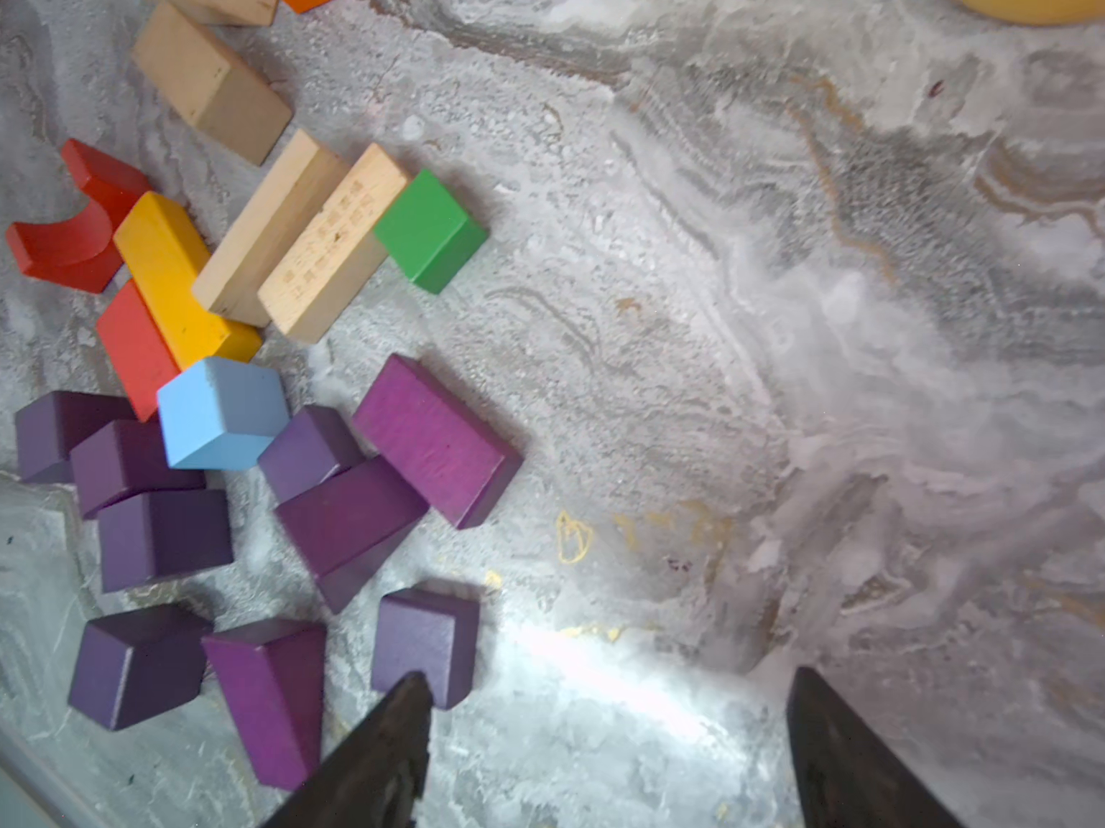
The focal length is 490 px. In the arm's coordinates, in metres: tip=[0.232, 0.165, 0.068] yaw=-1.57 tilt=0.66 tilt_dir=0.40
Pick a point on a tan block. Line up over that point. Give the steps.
Tan block: at (306, 174)
Spot straight below the gripper: (658, 623)
Error right in the image ≈ -0.128 m
Error up in the image ≈ 0.148 m
Image right, in the arm's axes = (cos(yaw), sin(yaw)) = (cos(-1.57), sin(-1.57)) = (0.001, -1.000)
Image up, in the arm's axes = (-sin(yaw), cos(yaw)) = (1.000, 0.001)
Move = error right · image right + error up · image up = -0.128 · (0.001, -1.000) + 0.148 · (1.000, 0.001) = (0.148, 0.128) m
New position = tip + move = (0.232, 0.165) + (0.148, 0.128) = (0.380, 0.293) m
Distance to move = √(0.148² + 0.128²) = 0.196 m
Lined up already (within 0.02 m)? 0.196 ≥ 0.02, so no
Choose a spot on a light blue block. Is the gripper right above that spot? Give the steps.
Light blue block: at (224, 414)
Spot straight below the gripper: (658, 623)
Error right in the image ≈ -0.154 m
Error up in the image ≈ 0.063 m
Image right, in the arm's axes = (cos(yaw), sin(yaw)) = (cos(-1.57), sin(-1.57)) = (0.001, -1.000)
Image up, in the arm's axes = (-sin(yaw), cos(yaw)) = (1.000, 0.001)
Move = error right · image right + error up · image up = -0.154 · (0.001, -1.000) + 0.063 · (1.000, 0.001) = (0.063, 0.154) m
New position = tip + move = (0.232, 0.165) + (0.063, 0.154) = (0.295, 0.319) m
Distance to move = √(0.063² + 0.154²) = 0.166 m
Lined up (within 0.02 m)? 0.166 ≥ 0.02, so no
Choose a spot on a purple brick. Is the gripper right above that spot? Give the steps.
Purple brick: at (445, 450)
Spot straight below the gripper: (658, 623)
Error right in the image ≈ -0.069 m
Error up in the image ≈ 0.051 m
Image right, in the arm's axes = (cos(yaw), sin(yaw)) = (cos(-1.57), sin(-1.57)) = (0.001, -1.000)
Image up, in the arm's axes = (-sin(yaw), cos(yaw)) = (1.000, 0.001)
Move = error right · image right + error up · image up = -0.069 · (0.001, -1.000) + 0.051 · (1.000, 0.001) = (0.051, 0.069) m
New position = tip + move = (0.232, 0.165) + (0.051, 0.069) = (0.283, 0.234) m
Distance to move = √(0.051² + 0.069²) = 0.086 m
Lined up (within 0.02 m)? 0.086 ≥ 0.02, so no
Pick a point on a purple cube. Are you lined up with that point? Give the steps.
Purple cube: at (138, 668)
Spot straight below the gripper: (658, 623)
Error right in the image ≈ -0.193 m
Error up in the image ≈ -0.025 m
Image right, in the arm's axes = (cos(yaw), sin(yaw)) = (cos(-1.57), sin(-1.57)) = (0.001, -1.000)
Image up, in the arm's axes = (-sin(yaw), cos(yaw)) = (1.000, 0.001)
Move = error right · image right + error up · image up = -0.193 · (0.001, -1.000) + (-0.025) · (1.000, 0.001) = (-0.025, 0.193) m
New position = tip + move = (0.232, 0.165) + (-0.025, 0.193) = (0.207, 0.358) m
Distance to move = √((-0.025)² + 0.193²) = 0.195 m
Lined up (within 0.02 m)? 0.195 ≥ 0.02, so no
